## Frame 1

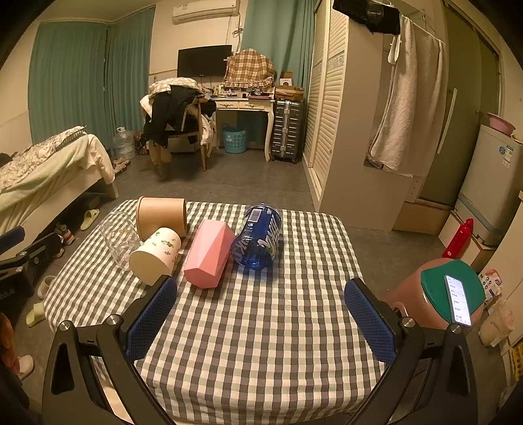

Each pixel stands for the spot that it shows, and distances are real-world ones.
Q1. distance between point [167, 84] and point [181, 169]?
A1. About 932 mm.

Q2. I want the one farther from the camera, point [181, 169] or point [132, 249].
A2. Point [181, 169].

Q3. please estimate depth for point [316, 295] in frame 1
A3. About 284 mm.

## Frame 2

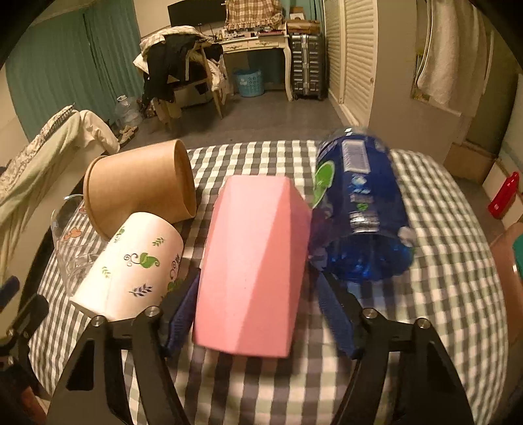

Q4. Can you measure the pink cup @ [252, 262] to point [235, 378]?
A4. About 82 mm.

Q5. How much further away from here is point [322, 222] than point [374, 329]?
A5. About 50 mm.

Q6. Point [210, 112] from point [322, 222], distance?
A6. About 2031 mm.

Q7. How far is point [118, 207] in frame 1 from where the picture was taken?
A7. About 444 mm.

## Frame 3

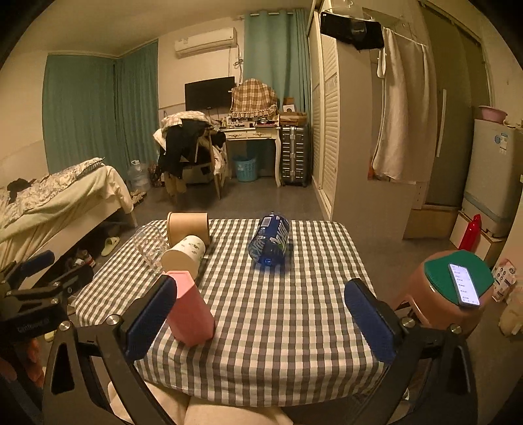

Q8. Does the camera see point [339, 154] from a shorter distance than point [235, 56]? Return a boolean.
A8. True

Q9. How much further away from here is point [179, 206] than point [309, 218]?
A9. About 316 mm.

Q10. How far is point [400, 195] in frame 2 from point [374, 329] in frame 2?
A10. About 75 mm.

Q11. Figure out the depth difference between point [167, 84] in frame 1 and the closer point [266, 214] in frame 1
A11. About 843 mm.

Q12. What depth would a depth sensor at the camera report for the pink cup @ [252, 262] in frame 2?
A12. About 90 mm.

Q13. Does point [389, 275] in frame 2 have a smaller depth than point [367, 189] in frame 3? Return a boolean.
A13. True

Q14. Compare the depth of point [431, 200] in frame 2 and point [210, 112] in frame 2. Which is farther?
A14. Point [210, 112] in frame 2.

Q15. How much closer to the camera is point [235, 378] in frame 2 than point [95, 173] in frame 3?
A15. 955 mm.

